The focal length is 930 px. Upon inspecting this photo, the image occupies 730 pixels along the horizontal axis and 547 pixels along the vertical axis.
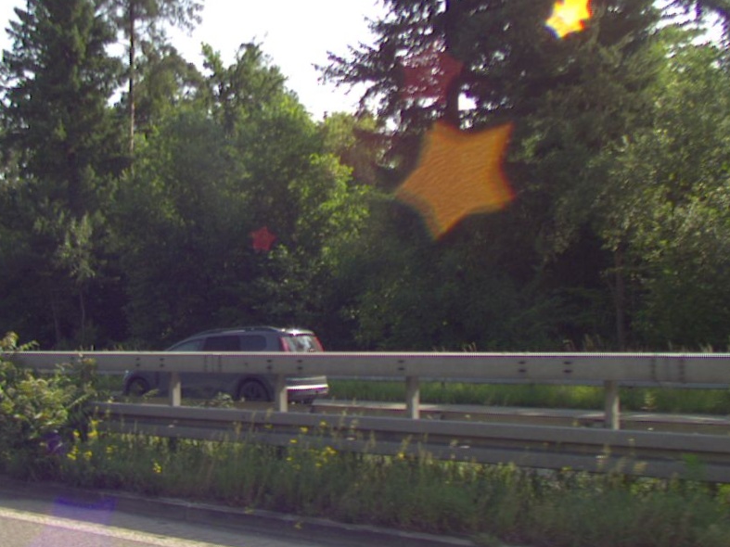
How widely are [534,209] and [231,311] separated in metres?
12.4

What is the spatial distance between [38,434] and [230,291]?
2923 centimetres

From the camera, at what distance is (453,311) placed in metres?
35.5

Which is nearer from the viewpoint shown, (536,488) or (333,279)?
(536,488)

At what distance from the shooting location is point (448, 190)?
1443 inches

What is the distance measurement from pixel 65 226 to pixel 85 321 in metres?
6.55

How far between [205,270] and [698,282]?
18.5 metres

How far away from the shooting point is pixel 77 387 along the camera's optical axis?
378 inches

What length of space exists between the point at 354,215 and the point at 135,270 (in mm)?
9944

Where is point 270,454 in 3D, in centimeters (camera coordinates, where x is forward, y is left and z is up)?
(839, 85, -160)

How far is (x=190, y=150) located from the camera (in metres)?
38.3

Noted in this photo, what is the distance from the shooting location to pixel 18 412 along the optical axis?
9.22 meters

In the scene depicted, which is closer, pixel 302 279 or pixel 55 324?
pixel 302 279

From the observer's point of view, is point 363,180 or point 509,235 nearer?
point 509,235

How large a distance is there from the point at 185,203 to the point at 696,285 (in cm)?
2068

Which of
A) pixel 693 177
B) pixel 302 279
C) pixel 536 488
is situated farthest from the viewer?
pixel 302 279

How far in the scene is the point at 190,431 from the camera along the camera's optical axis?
8.69 meters

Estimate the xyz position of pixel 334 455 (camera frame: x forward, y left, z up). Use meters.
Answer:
(8.02, 0.26, -1.52)

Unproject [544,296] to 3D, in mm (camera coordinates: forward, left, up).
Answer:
(35292, -6105, -827)

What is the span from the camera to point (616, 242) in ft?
103

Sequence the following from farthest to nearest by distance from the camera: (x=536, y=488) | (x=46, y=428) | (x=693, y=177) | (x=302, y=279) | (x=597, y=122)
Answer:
1. (x=302, y=279)
2. (x=597, y=122)
3. (x=693, y=177)
4. (x=46, y=428)
5. (x=536, y=488)

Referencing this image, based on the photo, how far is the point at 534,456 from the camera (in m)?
7.17

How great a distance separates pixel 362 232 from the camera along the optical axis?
1523 inches
